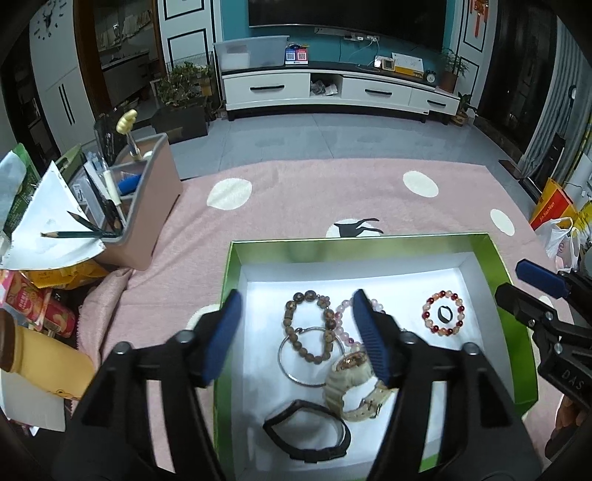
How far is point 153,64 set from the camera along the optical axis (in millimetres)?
2124

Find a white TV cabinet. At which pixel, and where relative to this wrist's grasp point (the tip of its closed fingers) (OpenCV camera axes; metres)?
[333,91], offset (0.282, -1.109, 1.317)

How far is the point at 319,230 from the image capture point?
28.7 cm

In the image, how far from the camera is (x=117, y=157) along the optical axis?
9.71 inches

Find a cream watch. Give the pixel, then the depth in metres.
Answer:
(355,392), 0.165 metres

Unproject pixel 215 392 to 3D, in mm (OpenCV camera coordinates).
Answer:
(-50, 98, 110)

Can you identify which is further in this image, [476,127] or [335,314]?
[476,127]

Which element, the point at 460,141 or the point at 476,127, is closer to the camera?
the point at 460,141

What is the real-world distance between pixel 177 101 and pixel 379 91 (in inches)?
59.80

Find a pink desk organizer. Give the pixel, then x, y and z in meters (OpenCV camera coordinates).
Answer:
[148, 207], at (-0.187, -0.034, 0.244)

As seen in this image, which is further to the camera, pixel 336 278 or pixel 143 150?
pixel 143 150

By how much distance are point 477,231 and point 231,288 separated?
1.221 feet

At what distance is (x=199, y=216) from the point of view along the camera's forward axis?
0.298m

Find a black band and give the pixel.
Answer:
[307, 431]

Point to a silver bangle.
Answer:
[292,366]

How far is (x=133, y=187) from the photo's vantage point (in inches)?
9.92

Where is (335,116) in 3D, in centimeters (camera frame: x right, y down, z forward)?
(30.3, -89.8, 154.8)

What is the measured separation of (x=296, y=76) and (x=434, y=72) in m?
1.305

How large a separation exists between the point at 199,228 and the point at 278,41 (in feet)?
4.802

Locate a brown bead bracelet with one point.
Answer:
(309, 329)

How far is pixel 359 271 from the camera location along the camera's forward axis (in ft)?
0.742

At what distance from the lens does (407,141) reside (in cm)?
138.2

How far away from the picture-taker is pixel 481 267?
0.199 meters
